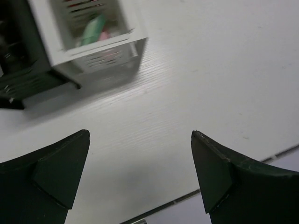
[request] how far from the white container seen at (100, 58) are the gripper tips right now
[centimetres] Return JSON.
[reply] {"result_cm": 14.0}
